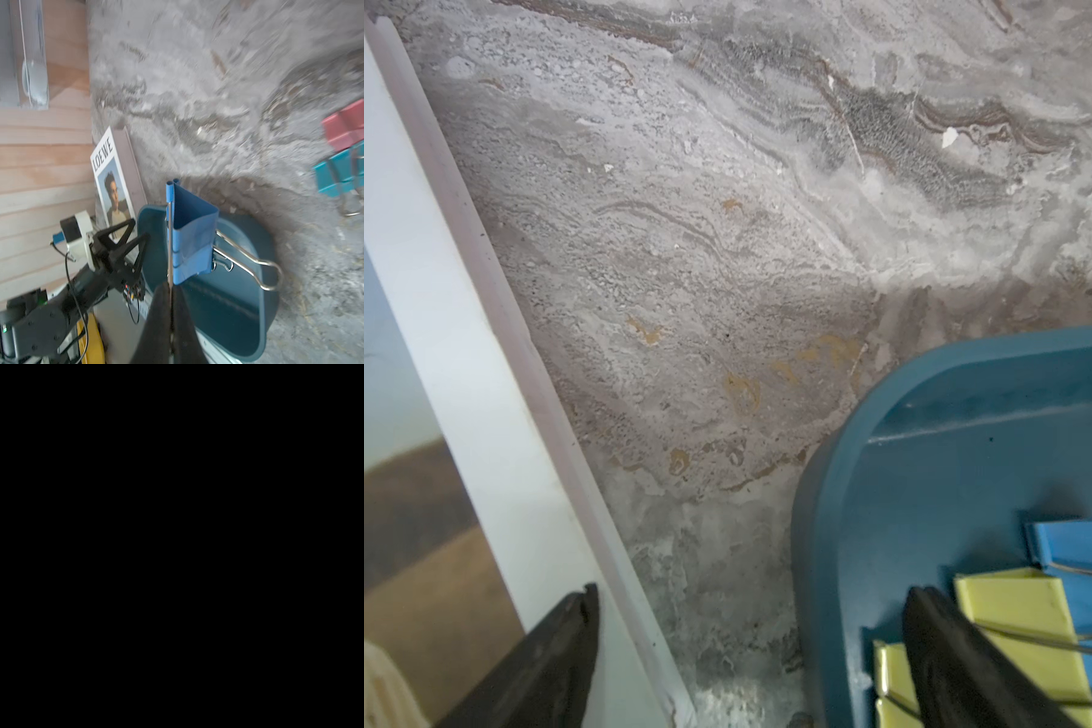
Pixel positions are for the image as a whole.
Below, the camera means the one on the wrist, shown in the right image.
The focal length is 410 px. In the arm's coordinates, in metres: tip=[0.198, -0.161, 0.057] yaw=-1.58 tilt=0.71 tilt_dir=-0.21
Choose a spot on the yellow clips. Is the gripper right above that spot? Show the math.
Yellow clips: pixel (1017, 617)
Going straight down, the gripper lands at: (732, 551)
Error right in the picture ≈ 0.091 m
Error up in the picture ≈ -0.018 m
Picture right, in the arm's axes = (cos(yaw), sin(yaw)) = (cos(-1.58), sin(-1.58)) = (-0.009, -1.000)
Picture up, in the arm's axes = (-sin(yaw), cos(yaw)) = (1.000, -0.009)
Move = error right * picture right + error up * picture up = 0.091 * (-0.009, -1.000) + (-0.018) * (1.000, -0.009) = (-0.019, -0.091) m
Goal = tip + move = (0.198, -0.161) + (-0.019, -0.091) = (0.179, -0.252) m
Length of the move = sqrt((-0.019)^2 + (-0.091)^2) = 0.093 m
Lined up (within 0.02 m)? 0.093 >= 0.02, so no
